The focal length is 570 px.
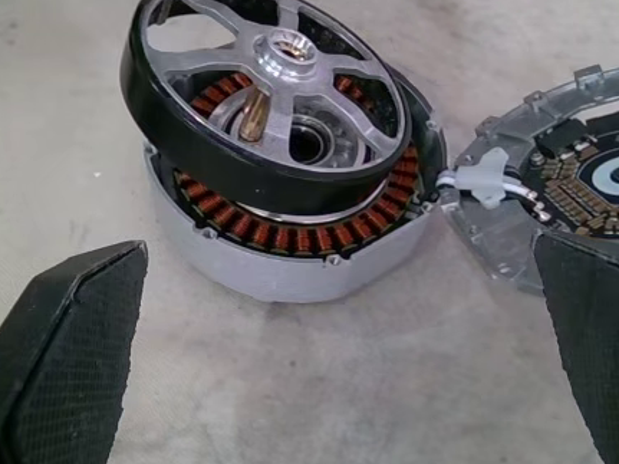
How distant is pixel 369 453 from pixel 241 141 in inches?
3.48

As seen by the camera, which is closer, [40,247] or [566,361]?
[566,361]

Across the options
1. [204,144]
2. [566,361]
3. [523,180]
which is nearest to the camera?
[566,361]

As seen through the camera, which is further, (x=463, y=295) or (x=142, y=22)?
(x=463, y=295)

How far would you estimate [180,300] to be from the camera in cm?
17.1

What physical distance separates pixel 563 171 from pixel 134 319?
0.13 metres

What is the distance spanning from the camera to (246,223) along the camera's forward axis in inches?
5.86

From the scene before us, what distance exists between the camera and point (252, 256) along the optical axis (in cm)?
14.5

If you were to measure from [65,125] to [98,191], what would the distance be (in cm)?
3.4

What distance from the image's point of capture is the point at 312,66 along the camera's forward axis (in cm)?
15.6

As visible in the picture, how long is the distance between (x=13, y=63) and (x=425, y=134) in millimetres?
159

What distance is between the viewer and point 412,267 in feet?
0.59

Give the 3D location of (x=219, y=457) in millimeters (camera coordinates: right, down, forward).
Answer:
(-24, 59, 149)

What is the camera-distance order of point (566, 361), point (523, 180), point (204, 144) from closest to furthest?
point (566, 361)
point (204, 144)
point (523, 180)

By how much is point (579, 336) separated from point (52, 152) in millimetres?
175

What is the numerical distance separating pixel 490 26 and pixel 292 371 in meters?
0.18

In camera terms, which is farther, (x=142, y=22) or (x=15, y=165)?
(x=15, y=165)

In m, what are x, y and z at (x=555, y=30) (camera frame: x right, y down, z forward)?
(0.111, -0.091, 0.254)

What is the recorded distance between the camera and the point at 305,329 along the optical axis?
0.550 feet

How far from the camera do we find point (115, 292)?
0.09m

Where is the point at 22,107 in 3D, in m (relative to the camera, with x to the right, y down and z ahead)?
(-0.106, -0.046, 0.203)

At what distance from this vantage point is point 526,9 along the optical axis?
26.1 cm

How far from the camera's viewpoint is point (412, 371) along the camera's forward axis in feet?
0.54
